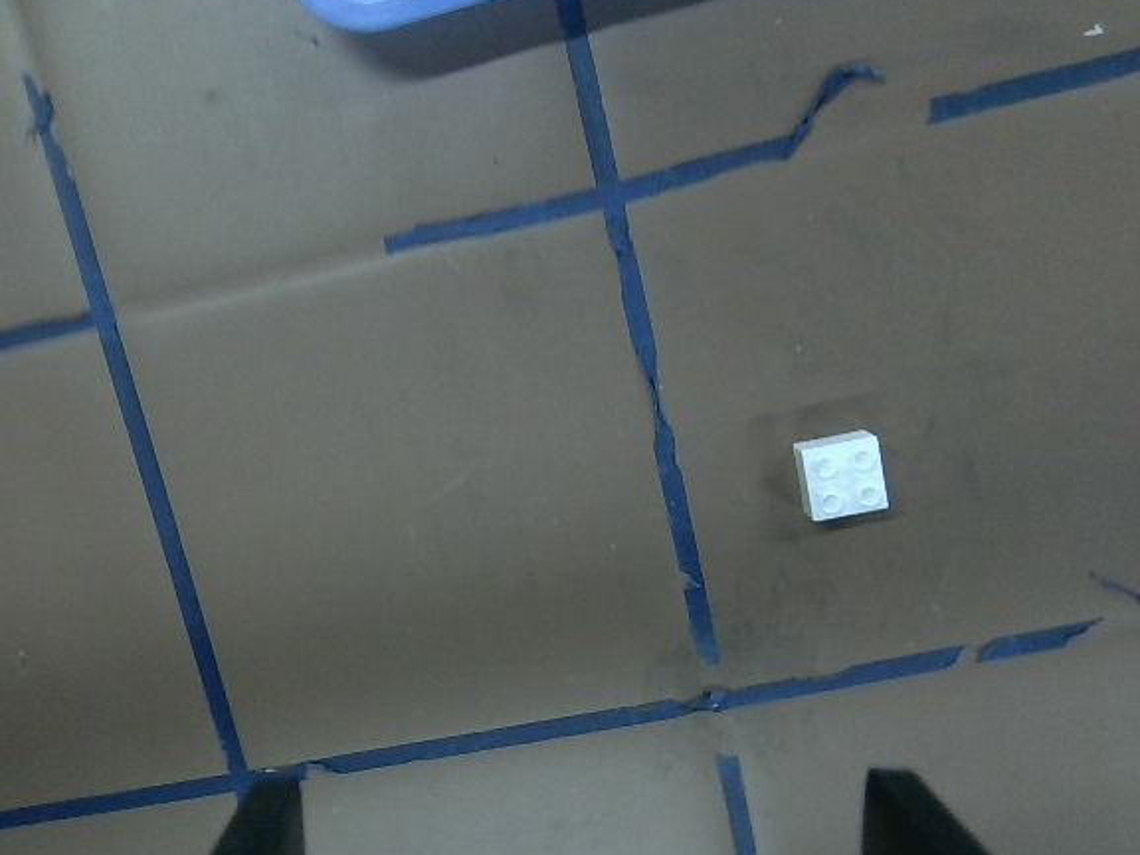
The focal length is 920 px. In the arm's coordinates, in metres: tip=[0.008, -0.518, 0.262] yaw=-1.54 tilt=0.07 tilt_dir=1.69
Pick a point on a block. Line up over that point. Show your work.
Block: pixel (838, 466)
Going straight down, the gripper lands at: (579, 521)
Offset right in the image ≈ 0.110 m
Offset up in the image ≈ 0.027 m
Image right, in the arm's axes = (cos(yaw), sin(yaw)) = (cos(-1.54), sin(-1.54)) = (0.031, -1.000)
Image up, in the arm's axes = (-sin(yaw), cos(yaw)) = (1.000, 0.031)
Move = offset right * image right + offset up * image up = 0.110 * (0.031, -1.000) + 0.027 * (1.000, 0.031) = (0.030, -0.109) m
New position = tip + move = (0.008, -0.518) + (0.030, -0.109) = (0.038, -0.627) m
Distance to move = sqrt(0.030^2 + (-0.109)^2) = 0.113 m
Lined up already (within 0.02 m)? 0.113 >= 0.02, so no
